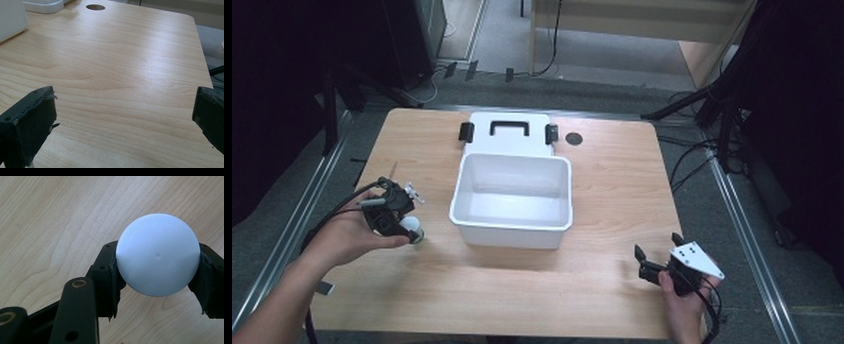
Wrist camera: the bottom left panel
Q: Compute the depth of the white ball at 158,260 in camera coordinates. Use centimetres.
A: The distance from the camera to the white ball at 158,260 is 8.7 cm.
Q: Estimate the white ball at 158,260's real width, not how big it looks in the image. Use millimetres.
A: Width-wise, the white ball at 158,260 comes in at 44 mm.
